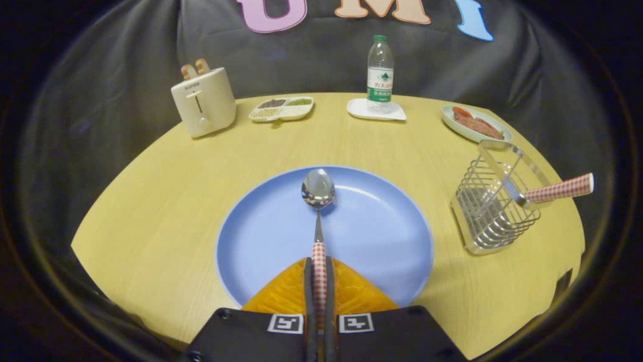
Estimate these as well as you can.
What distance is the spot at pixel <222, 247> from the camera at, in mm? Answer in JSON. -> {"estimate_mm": 169}
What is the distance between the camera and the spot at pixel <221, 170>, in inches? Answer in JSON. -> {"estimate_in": 12.4}
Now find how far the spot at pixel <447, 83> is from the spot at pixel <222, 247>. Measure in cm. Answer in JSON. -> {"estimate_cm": 86.0}
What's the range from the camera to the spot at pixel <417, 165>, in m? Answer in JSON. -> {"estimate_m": 0.292}
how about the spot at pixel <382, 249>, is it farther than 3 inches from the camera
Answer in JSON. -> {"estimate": true}
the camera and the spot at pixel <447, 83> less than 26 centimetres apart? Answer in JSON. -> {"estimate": false}
